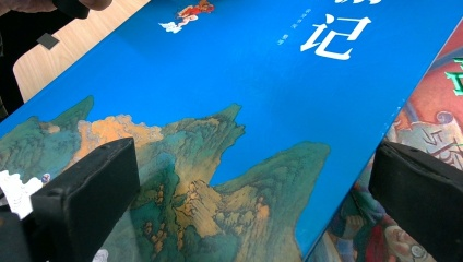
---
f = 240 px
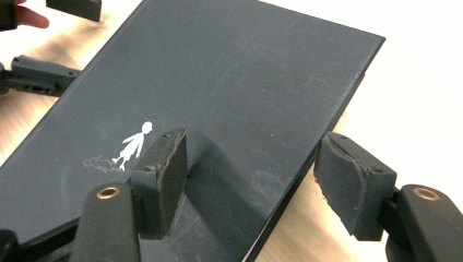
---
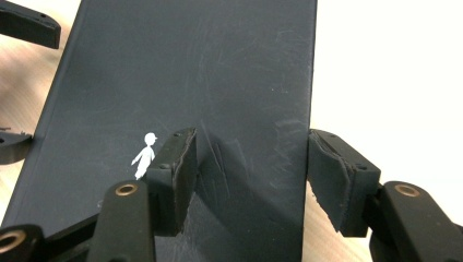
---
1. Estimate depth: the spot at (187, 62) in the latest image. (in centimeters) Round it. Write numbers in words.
eleven centimetres
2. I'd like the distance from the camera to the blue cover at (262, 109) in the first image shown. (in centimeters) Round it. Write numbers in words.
nine centimetres
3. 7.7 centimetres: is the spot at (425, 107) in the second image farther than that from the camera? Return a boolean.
true
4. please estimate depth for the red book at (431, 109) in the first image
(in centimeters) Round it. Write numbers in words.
eleven centimetres
